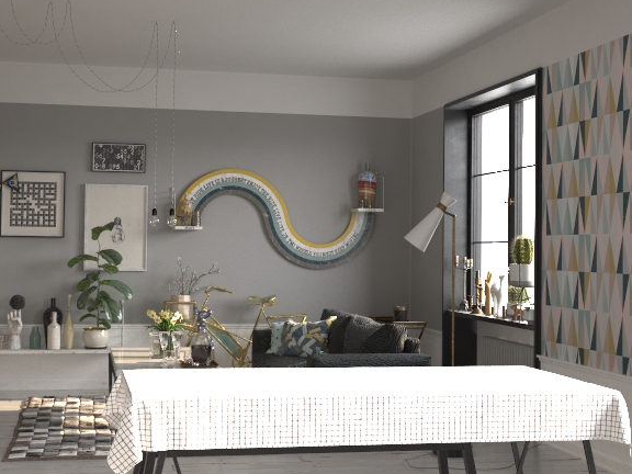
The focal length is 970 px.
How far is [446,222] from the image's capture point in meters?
8.68

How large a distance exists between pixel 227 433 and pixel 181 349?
4284 millimetres

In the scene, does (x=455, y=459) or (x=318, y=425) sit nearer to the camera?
(x=318, y=425)

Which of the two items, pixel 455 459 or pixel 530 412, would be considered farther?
pixel 455 459

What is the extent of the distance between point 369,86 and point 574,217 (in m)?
3.54

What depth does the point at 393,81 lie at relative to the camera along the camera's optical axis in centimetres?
961

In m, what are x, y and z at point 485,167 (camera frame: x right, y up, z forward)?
(1.52, 0.63, 8.80)

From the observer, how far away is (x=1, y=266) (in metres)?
8.71

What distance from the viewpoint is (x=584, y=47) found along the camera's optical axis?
21.0 ft

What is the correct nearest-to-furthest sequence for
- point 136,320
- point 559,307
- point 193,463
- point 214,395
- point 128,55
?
point 214,395 → point 193,463 → point 559,307 → point 128,55 → point 136,320

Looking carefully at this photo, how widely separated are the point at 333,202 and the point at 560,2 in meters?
3.43

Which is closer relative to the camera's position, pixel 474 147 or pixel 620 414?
pixel 620 414

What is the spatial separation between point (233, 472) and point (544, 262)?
2686mm

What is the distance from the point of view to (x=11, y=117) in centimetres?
874

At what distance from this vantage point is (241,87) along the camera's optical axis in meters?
9.25

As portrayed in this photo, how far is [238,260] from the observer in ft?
30.3

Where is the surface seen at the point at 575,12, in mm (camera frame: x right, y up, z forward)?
(1716, 1489, 6513)

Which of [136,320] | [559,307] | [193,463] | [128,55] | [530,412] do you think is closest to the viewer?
[530,412]

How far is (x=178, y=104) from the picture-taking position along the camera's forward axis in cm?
910

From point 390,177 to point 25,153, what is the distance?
11.5 feet

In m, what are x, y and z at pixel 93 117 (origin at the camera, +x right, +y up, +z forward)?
(-2.07, 1.11, 8.92)

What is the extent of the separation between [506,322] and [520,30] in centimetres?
220

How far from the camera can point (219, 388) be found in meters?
3.64
